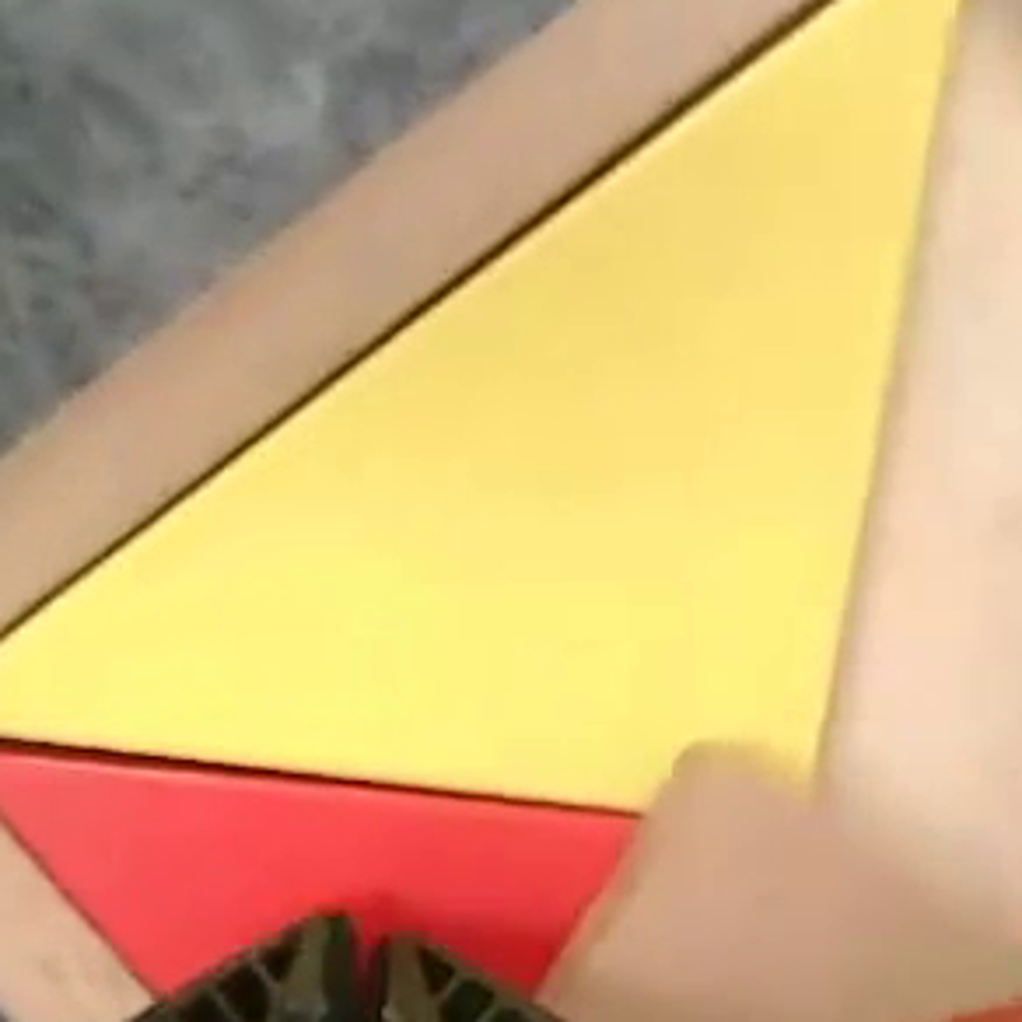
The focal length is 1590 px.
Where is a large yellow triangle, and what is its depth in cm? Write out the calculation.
Position in the image: (537, 554)
Edges: (432, 304), (785, 766)
Span in pixels = √((785 − 432)² + (766 − 304)²) = 581 px
Physical span ≈ 4.6 cm
Depth = focal length × physical span ÷ span in pixels = 1590 × 4.6 ÷ 581 = 12.6 cm
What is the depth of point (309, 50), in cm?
12.3
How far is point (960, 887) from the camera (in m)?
0.137
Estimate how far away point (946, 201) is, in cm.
12.8
